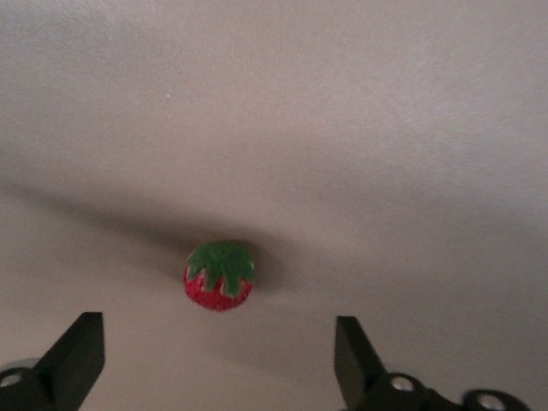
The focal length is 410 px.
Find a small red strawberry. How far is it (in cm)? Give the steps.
Pixel: (219, 270)
Endpoints: (183, 275), (253, 275)
Size in pixels = 253 − 183 = 70 px
True size ≈ 3.1 cm
Distance = focal length × true size ÷ size in pixels = 410 × 3.1 ÷ 70 = 18.2 cm
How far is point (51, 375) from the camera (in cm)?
11.4
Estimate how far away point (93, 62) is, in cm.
17.5
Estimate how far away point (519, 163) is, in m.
0.187
